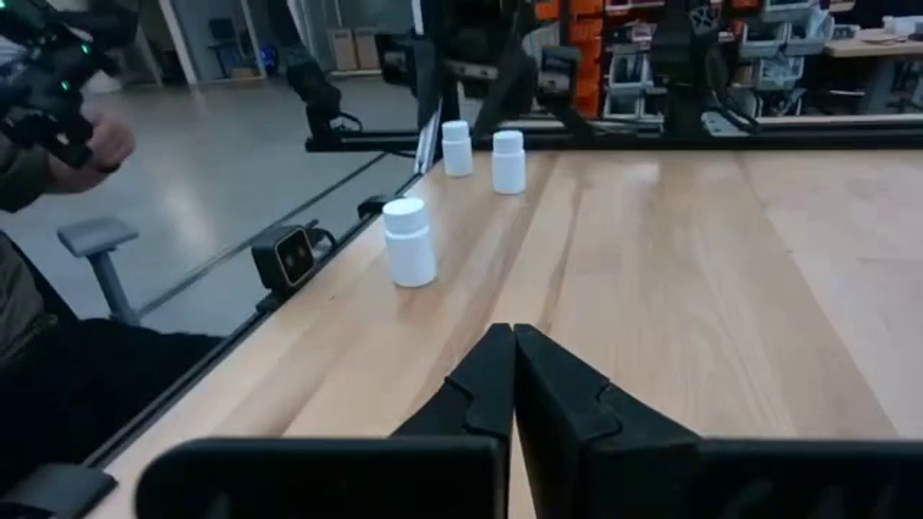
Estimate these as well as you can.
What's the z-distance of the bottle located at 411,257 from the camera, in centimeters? The depth is 40.2 centimeters.
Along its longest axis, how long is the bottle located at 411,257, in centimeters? It's 7.7 centimeters long.
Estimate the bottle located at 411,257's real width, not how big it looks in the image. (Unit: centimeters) Just about 3.8 centimeters.
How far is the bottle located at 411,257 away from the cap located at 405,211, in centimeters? About 4.0 centimeters, straight-line.
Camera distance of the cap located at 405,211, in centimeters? Looks like 38.9 centimeters.
